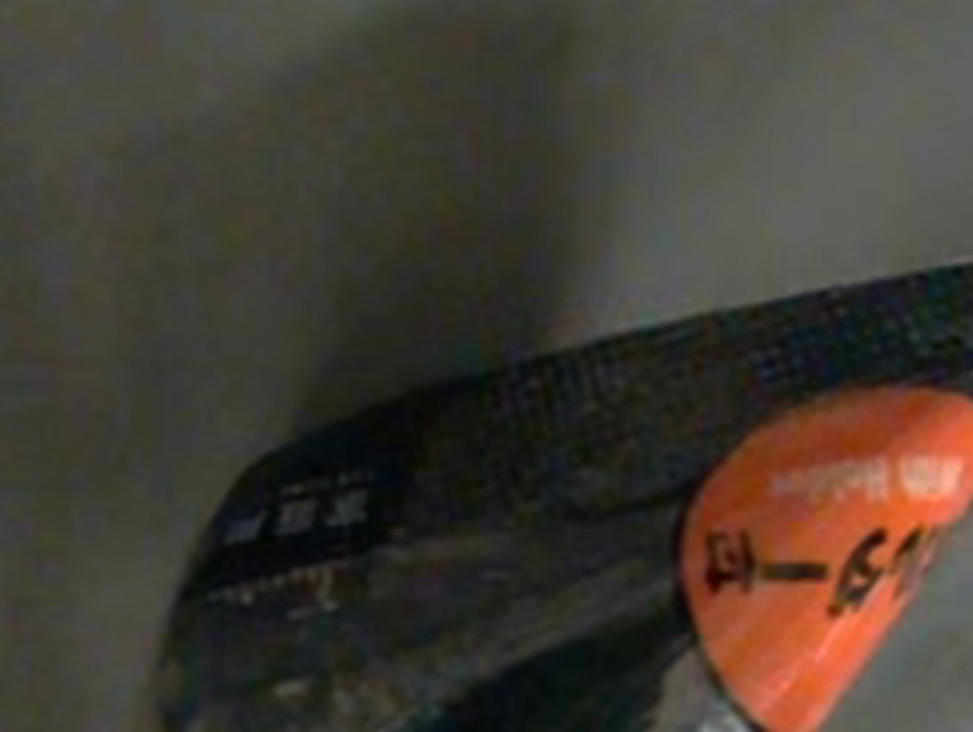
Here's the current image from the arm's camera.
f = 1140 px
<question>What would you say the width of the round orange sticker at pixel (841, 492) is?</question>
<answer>Approximately 0.5in.</answer>
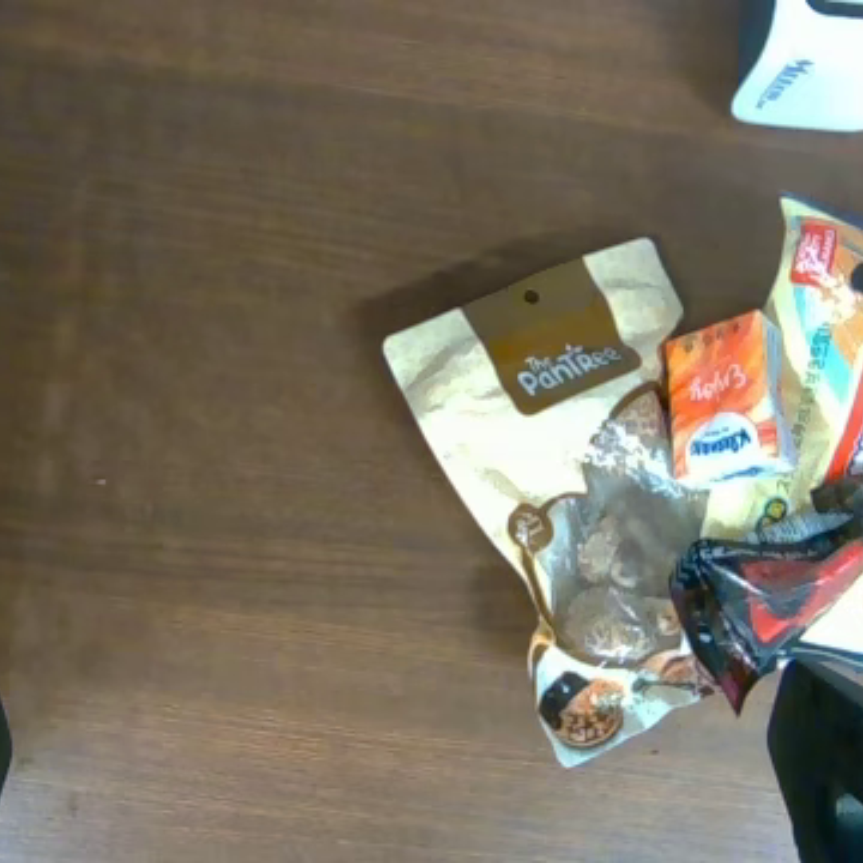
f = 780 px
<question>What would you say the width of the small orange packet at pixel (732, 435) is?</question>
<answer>Approximately 1.8in.</answer>
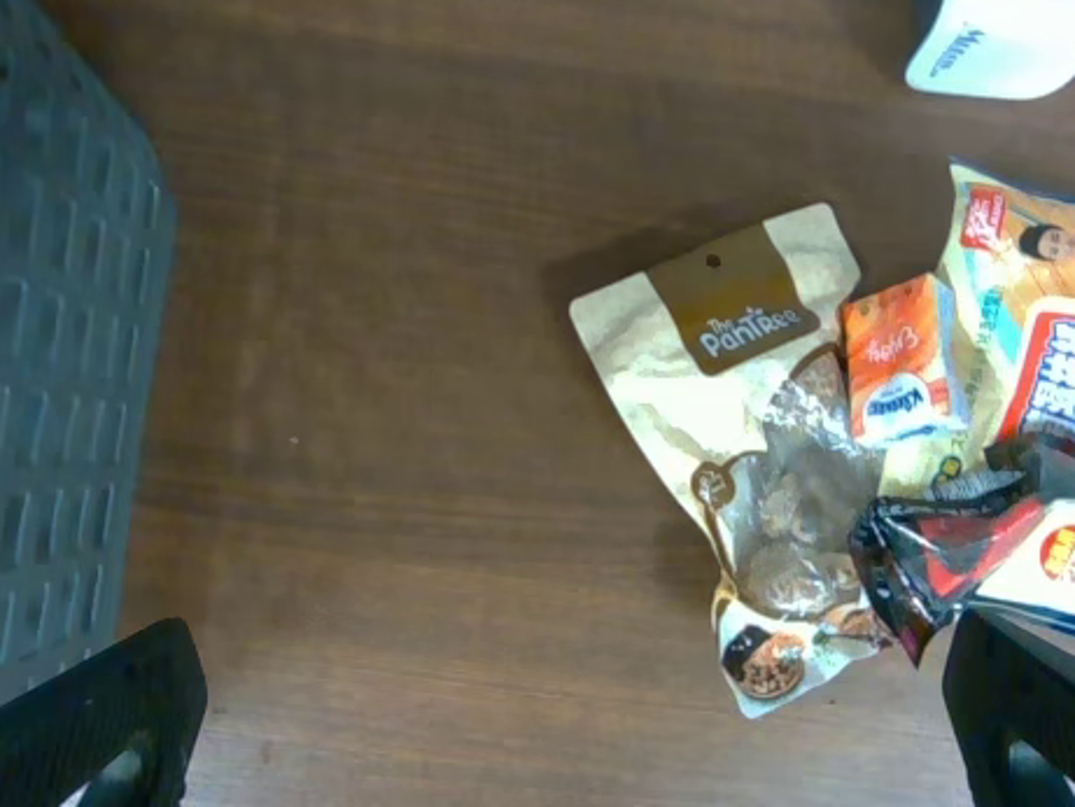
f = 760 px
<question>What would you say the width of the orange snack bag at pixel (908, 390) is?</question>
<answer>Approximately 1.9in.</answer>
